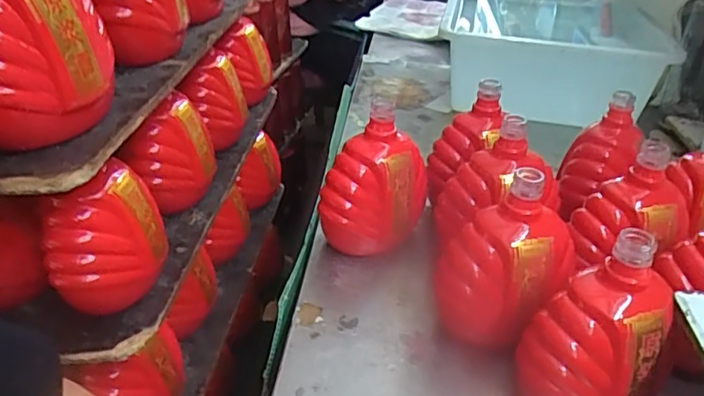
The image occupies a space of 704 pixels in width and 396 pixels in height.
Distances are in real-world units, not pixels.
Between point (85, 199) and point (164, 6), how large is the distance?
194 mm

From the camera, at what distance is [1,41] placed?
371 millimetres

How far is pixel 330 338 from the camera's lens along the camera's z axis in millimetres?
517

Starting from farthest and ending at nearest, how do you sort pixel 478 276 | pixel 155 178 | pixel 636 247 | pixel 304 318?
pixel 155 178, pixel 304 318, pixel 478 276, pixel 636 247

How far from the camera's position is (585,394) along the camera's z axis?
40.5cm

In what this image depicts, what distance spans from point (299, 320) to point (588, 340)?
26.2 centimetres

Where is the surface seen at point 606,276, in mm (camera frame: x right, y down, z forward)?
(186, 57, 395)

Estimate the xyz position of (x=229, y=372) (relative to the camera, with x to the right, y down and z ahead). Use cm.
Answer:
(-19.1, 27.2, 86.5)

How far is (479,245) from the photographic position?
1.558 ft

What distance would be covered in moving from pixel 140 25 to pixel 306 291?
29.7 cm

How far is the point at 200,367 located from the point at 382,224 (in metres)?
0.303

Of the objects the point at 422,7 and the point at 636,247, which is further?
the point at 422,7

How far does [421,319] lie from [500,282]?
0.374 ft

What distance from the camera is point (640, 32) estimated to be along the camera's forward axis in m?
0.812

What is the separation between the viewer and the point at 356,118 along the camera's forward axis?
912 mm

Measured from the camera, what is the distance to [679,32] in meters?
0.951

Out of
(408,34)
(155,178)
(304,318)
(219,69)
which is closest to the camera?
(304,318)

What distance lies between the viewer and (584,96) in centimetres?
90.8

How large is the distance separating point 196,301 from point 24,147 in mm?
349

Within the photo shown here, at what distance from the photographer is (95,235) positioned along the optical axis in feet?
1.561

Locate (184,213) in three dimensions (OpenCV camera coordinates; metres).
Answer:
(-0.196, 0.018, 0.659)

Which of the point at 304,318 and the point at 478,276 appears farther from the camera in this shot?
the point at 304,318
